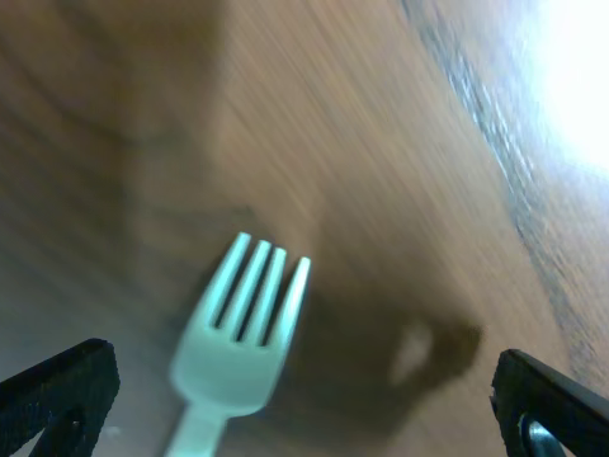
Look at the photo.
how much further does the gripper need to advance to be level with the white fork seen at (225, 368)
0.006 m more.
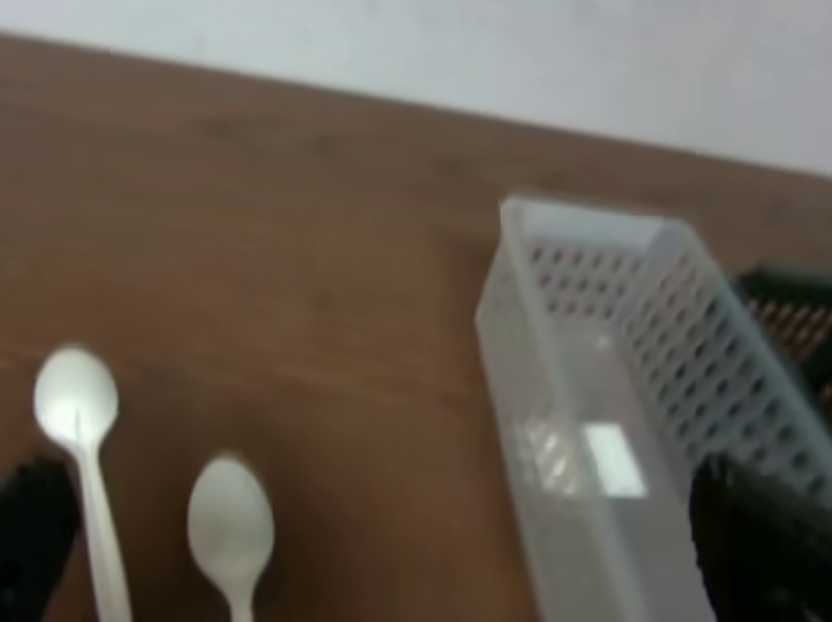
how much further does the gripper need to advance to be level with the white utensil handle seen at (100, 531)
0.134 m more.
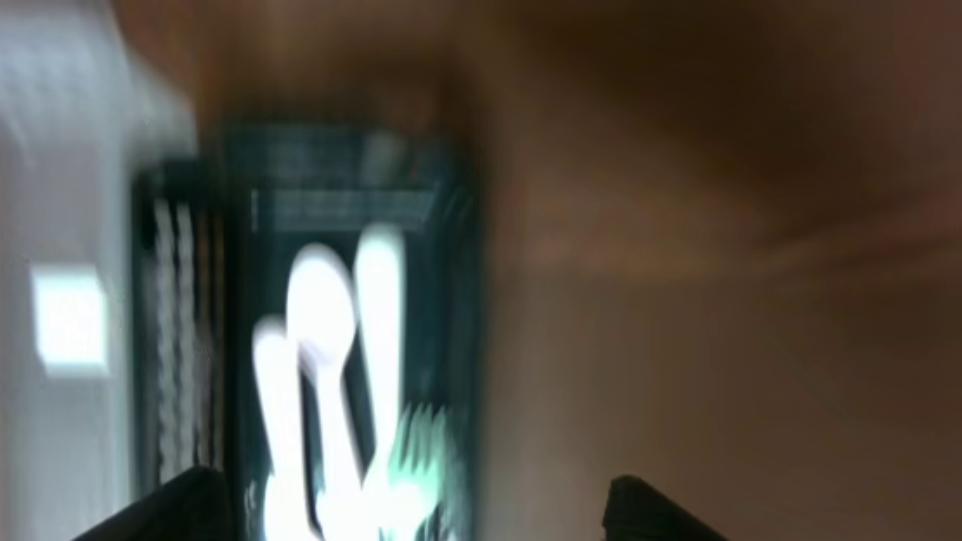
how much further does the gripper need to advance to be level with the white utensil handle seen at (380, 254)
0.190 m more.
